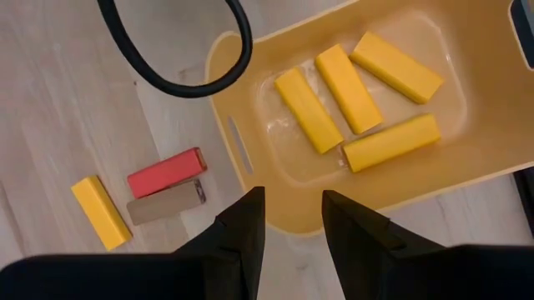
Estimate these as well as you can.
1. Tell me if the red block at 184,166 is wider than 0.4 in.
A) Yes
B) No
A) Yes
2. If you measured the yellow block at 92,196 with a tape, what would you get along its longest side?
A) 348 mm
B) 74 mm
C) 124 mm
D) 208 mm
B) 74 mm
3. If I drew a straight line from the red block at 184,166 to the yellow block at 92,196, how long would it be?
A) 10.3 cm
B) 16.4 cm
A) 10.3 cm
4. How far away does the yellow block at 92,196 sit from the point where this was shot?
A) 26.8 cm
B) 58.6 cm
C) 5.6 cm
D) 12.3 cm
A) 26.8 cm
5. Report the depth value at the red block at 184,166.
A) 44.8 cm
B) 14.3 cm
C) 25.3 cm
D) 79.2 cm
C) 25.3 cm
